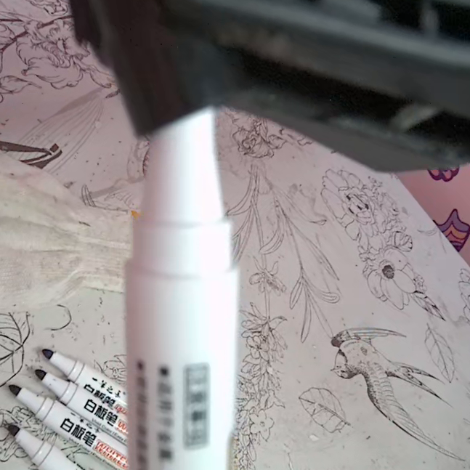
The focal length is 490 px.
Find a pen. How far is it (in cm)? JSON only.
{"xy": [180, 272], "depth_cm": 5.3}
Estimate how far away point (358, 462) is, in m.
0.379
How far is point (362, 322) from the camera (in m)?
0.468
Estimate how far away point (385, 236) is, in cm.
56.9
